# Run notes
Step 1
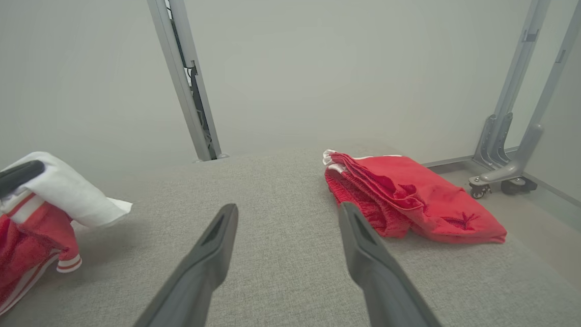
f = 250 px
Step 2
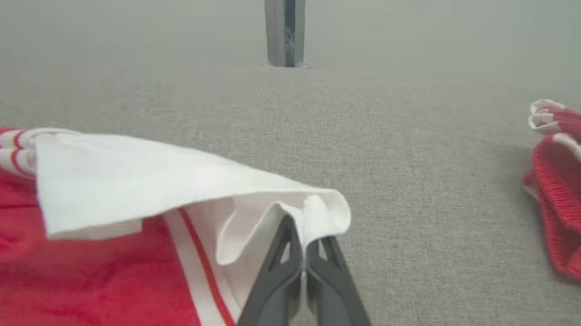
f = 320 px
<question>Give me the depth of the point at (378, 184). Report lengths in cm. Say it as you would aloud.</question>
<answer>Twenty-one centimetres</answer>
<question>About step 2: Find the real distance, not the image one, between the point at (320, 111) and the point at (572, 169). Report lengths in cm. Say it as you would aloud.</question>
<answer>Eighteen centimetres</answer>
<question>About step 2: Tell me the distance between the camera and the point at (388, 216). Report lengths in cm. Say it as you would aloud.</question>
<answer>Nineteen centimetres</answer>
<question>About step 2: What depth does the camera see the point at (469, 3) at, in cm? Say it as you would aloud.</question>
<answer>Fifty-six centimetres</answer>
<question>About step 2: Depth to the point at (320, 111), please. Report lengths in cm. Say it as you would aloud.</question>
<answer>Twenty-eight centimetres</answer>
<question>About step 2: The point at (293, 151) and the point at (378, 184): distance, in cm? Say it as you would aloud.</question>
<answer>Six centimetres</answer>
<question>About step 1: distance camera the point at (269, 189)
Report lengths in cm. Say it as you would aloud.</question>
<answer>Thirty-five centimetres</answer>
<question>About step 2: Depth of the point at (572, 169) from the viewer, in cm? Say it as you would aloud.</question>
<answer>Eighteen centimetres</answer>
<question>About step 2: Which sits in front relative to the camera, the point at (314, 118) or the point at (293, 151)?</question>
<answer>The point at (293, 151)</answer>
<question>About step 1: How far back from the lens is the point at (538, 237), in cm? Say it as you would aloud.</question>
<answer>Sixty-eight centimetres</answer>
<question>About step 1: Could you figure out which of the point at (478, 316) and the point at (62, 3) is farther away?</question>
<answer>The point at (62, 3)</answer>
